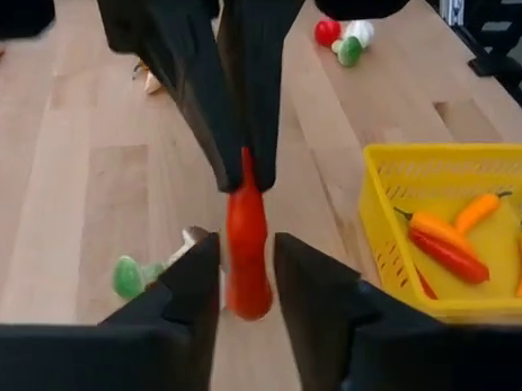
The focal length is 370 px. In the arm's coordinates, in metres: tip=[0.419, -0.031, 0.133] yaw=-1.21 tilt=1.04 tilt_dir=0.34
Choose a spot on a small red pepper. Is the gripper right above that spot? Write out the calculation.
Small red pepper: at (453, 259)
Spot straight below the gripper: (248, 255)
Offset right in the picture ≈ 0.158 m
Offset up in the picture ≈ 0.068 m
Picture right, in the arm's axes = (cos(yaw), sin(yaw)) = (cos(-1.21), sin(-1.21)) = (0.353, -0.936)
Picture up, in the arm's axes = (-sin(yaw), cos(yaw)) = (0.936, 0.353)
Move = offset right × picture right + offset up × picture up = 0.158 × (0.353, -0.936) + 0.068 × (0.936, 0.353) = (0.119, -0.124) m
Target = tip + move = (0.419, -0.031) + (0.119, -0.124) = (0.538, -0.155) m
Distance to move = √(0.119² + (-0.124)²) = 0.172 m
Lined up (within 0.02 m)? 0.172 ≥ 0.02, so no
